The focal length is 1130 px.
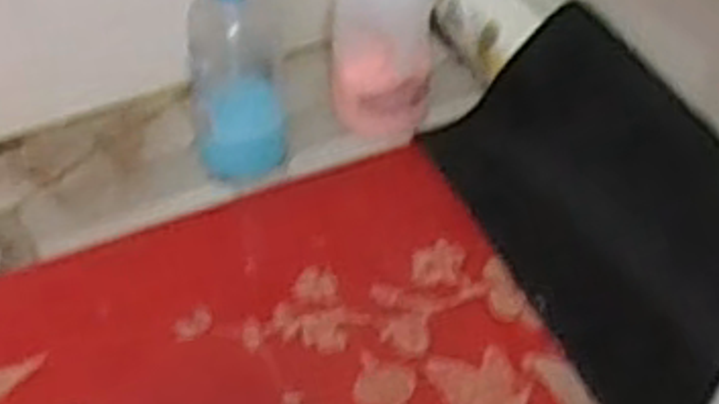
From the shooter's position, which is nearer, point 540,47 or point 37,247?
point 37,247

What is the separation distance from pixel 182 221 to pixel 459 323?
287 millimetres

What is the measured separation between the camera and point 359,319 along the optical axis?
0.99 metres

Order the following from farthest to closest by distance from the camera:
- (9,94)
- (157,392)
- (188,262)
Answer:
(9,94), (188,262), (157,392)

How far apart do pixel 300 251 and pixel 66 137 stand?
30.7 centimetres

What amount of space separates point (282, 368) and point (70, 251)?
0.26 meters

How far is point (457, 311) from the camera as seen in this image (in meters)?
1.01

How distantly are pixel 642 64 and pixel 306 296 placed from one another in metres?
0.39

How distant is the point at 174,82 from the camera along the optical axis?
1.24 m

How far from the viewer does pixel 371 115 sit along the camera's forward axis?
3.753 ft

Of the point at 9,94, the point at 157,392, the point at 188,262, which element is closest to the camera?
the point at 157,392

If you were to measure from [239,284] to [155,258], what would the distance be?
0.302 feet

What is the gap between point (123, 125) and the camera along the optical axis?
1.19 metres

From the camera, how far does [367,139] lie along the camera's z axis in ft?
3.78

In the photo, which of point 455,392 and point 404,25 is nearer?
point 455,392

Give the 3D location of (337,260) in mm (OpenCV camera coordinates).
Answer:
(-21, 53, 1033)

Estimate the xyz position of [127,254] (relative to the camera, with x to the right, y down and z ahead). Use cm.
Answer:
(-21.9, 4.9, 106.0)

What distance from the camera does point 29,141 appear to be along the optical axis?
1160 millimetres

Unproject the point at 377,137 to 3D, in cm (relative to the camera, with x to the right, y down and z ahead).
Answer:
(1.8, -6.5, 114.9)

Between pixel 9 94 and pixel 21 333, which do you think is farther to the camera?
pixel 9 94

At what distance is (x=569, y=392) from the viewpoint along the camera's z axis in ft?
3.09

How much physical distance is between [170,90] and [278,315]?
1.182 feet

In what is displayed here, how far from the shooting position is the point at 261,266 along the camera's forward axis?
3.375ft
